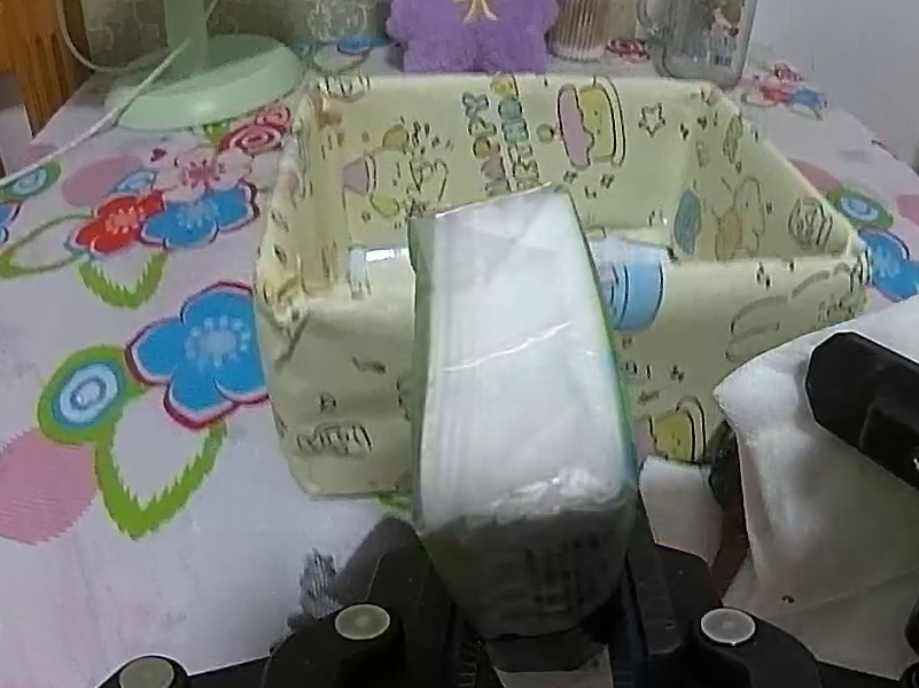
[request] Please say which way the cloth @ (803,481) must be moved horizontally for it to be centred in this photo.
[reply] left
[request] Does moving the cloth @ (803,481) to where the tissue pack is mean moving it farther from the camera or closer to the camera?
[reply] closer
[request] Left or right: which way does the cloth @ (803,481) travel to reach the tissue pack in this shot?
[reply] left
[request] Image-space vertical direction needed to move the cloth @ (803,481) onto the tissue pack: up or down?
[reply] up
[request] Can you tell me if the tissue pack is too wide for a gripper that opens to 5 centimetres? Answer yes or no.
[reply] no
